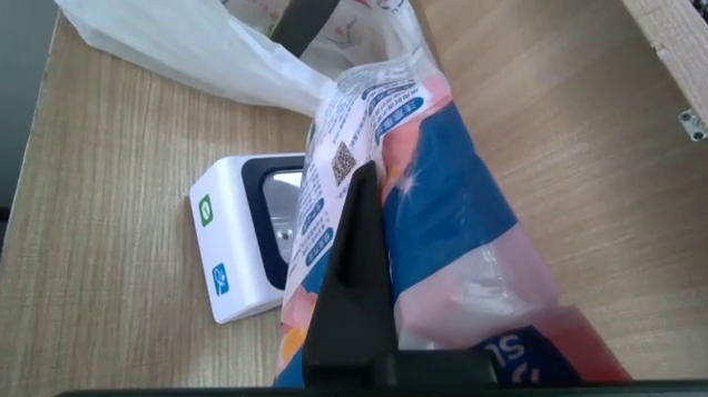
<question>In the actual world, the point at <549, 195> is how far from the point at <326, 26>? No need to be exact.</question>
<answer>31 cm.</answer>
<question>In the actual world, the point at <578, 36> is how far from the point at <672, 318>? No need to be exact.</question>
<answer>30 cm.</answer>
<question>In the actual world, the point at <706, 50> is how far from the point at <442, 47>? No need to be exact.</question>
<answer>39 cm.</answer>
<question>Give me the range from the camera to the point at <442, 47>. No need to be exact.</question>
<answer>55 cm.</answer>
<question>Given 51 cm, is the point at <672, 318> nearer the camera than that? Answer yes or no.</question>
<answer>Yes.</answer>
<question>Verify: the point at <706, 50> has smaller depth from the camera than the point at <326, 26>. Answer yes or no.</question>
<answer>Yes.</answer>
